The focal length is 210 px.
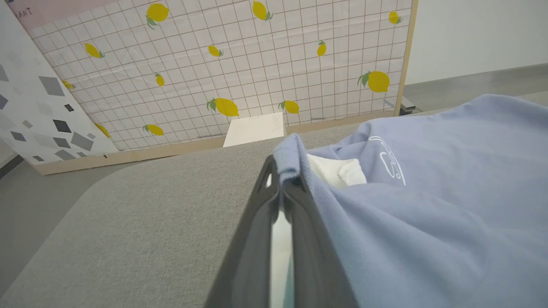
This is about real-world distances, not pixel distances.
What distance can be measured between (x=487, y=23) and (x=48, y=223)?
6.065 ft

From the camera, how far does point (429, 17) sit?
0.746m

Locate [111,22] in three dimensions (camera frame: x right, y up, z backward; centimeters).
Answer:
(-47.2, 36.3, -60.2)

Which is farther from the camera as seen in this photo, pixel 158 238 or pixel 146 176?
pixel 146 176

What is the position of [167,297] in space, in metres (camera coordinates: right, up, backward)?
(-0.093, -0.135, -0.182)

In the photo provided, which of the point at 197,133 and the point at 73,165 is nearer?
the point at 197,133

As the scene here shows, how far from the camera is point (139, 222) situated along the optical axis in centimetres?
25.9

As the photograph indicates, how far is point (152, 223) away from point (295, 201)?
0.244 meters

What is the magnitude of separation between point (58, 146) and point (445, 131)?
4.314 feet

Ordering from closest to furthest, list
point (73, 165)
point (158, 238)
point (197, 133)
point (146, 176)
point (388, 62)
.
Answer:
point (158, 238) → point (146, 176) → point (388, 62) → point (197, 133) → point (73, 165)

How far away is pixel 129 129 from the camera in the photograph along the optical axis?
844 mm

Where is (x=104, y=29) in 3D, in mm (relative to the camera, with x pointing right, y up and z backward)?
(-500, 348, -613)

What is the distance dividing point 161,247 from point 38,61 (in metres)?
0.876

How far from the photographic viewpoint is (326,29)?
0.618 m

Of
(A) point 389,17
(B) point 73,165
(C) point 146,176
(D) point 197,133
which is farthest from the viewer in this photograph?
(B) point 73,165

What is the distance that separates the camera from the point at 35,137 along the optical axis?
2.814 ft

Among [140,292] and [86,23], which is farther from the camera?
[86,23]

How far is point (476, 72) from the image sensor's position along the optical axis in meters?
0.869

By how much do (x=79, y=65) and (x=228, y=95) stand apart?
49.8cm

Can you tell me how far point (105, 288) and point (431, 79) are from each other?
3.868ft

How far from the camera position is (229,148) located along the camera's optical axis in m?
0.349

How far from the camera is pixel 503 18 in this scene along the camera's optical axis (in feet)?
2.423

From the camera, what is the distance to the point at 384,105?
0.768 meters
